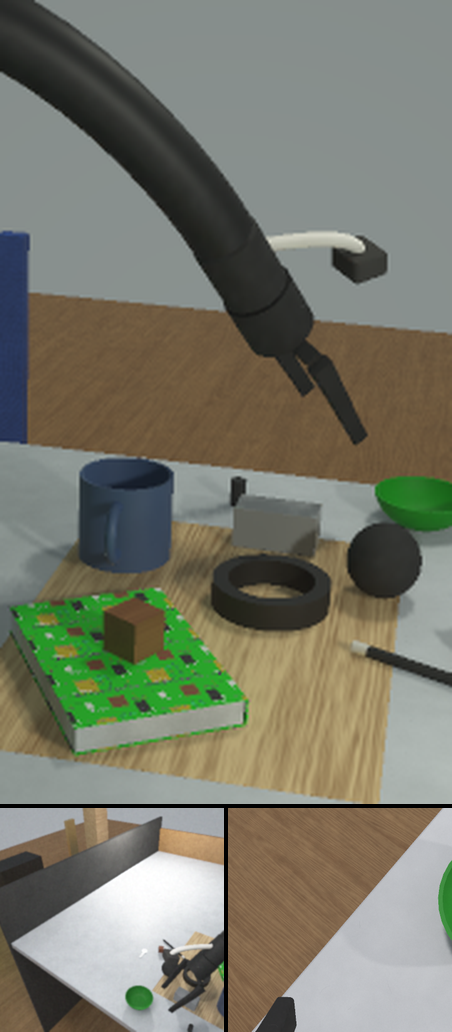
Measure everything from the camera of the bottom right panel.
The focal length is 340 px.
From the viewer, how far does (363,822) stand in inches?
50.66

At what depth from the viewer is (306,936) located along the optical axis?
123.6 cm

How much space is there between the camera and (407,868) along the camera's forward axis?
272 mm

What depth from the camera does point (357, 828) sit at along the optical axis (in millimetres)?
1288

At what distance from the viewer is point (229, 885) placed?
4.597 feet

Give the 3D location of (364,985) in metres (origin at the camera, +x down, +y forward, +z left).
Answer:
(0.050, 0.258, -0.019)

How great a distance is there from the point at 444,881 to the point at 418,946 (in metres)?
0.055

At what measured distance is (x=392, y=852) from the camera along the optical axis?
121.6 centimetres

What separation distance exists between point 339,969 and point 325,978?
0.043 ft

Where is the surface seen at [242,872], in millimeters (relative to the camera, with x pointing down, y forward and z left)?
(-191, 1399, 391)

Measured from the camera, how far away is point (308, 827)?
1358 mm

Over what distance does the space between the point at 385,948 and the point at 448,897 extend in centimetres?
6.3

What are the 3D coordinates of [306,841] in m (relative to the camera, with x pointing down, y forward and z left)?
(-0.309, 1.344, 0.130)

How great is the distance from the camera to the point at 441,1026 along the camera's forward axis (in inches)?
9.17

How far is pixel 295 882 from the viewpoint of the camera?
131.0cm
